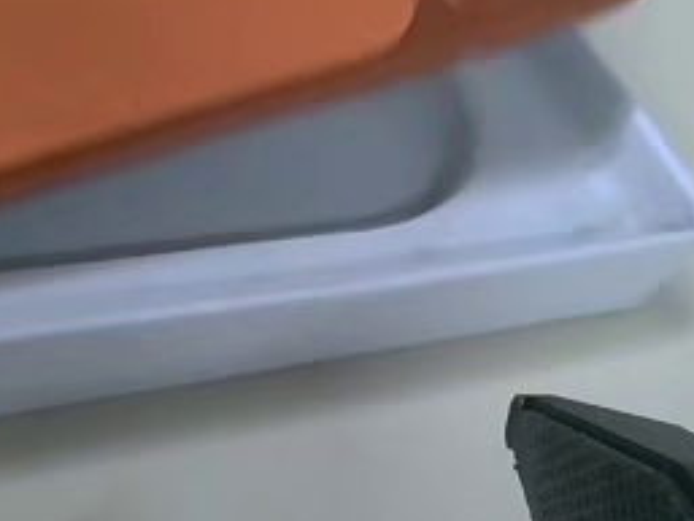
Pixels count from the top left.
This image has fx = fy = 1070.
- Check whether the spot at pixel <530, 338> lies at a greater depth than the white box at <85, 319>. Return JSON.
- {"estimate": true}
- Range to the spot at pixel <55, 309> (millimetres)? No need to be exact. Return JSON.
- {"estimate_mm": 145}
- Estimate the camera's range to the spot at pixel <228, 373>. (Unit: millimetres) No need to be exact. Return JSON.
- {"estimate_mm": 153}
